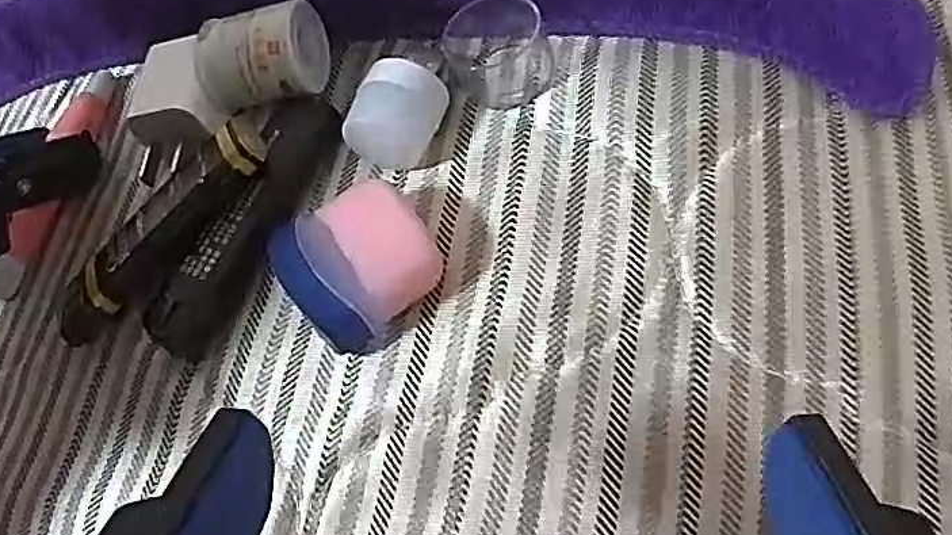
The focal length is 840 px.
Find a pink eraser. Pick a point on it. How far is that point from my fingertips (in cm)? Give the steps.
Where the fingertips would meet: pixel (526, 436), depth ≈ 12.9 cm
Pink eraser: pixel (378, 230), depth ≈ 18.9 cm
Forward = object depth − fingertip depth = 18.9 − 12.9 = 6.0 cm
Right of the fingertips ≈ -3.3 cm
Down from the fingertips ≈ -3.1 cm
Total distance = √(forward² + right² + down²) = √(6.0² + (-3.3)² + (-3.1)²) = 7.5 cm
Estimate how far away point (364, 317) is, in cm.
18.4
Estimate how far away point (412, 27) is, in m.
0.239
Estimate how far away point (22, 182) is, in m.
0.216
